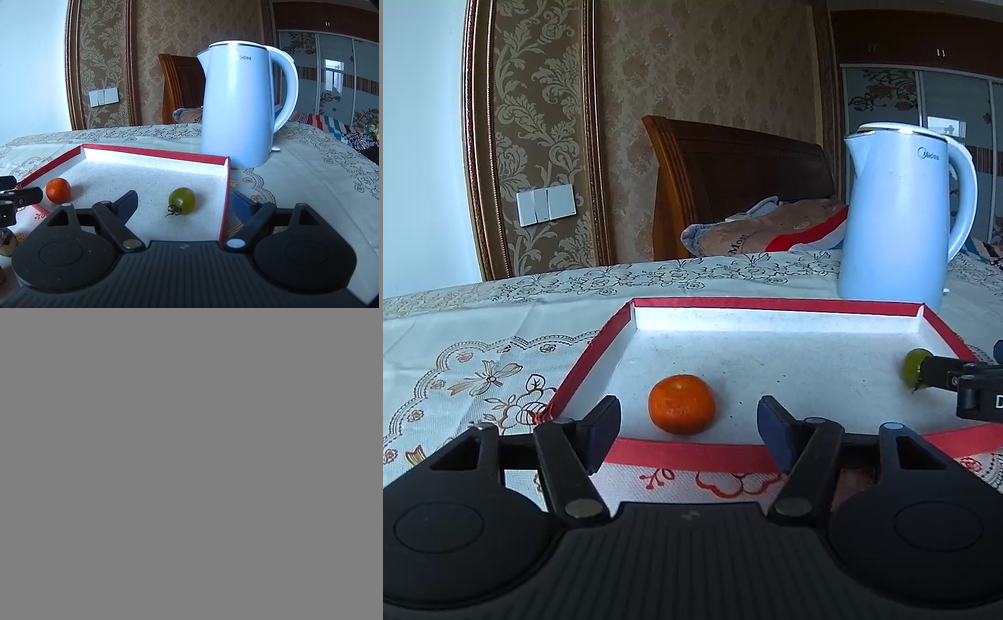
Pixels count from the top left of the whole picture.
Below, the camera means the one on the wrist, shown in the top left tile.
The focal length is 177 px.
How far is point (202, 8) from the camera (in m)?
1.245
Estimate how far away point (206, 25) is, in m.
1.335
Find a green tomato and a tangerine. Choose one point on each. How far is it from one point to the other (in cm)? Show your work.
Green tomato: at (182, 201), depth ~ 19.5 cm
Tangerine: at (58, 190), depth ~ 20.6 cm
Offset in the image plane ~ 18.1 cm
Depth offset = 20.6 - 19.5 = 1.1 cm
Total distance = sqrt(offset in the image plane**2 + depth offset**2) = sqrt(18.1**2 + 1.1**2) = 18.1 cm
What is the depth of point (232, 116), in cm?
29.9
